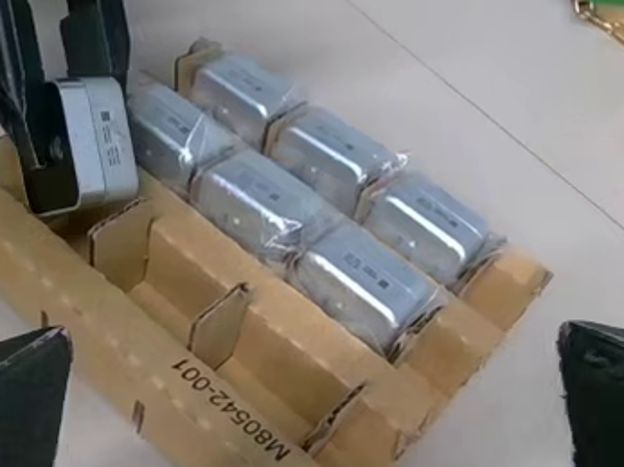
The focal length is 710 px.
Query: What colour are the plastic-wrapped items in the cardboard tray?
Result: Silver grey
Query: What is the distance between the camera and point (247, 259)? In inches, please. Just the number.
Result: 10
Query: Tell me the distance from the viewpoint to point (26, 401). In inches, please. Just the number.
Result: 3
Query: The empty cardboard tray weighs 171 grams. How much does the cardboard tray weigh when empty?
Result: The empty cardboard tray weighs 171 grams.
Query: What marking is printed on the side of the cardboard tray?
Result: M80542-001 in black
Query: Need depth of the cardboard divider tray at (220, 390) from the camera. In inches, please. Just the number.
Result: 8
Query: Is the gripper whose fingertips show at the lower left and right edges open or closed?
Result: Open
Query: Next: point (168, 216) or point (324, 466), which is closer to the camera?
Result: point (324, 466)
